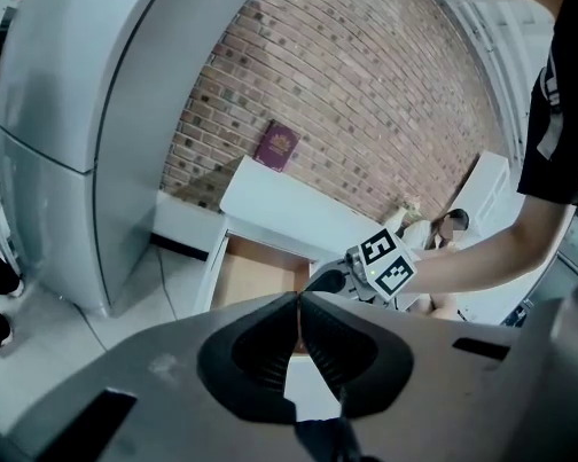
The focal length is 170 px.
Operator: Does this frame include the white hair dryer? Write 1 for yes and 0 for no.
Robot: 0
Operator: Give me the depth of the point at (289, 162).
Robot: 35.7 inches
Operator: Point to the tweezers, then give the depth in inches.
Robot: I don't see any tweezers in this image.
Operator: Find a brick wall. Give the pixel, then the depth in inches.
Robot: (360, 65), 25.1 inches
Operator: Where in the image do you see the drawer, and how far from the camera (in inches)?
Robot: (258, 273), 23.3 inches
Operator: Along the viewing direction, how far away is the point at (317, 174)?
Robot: 38.4 inches
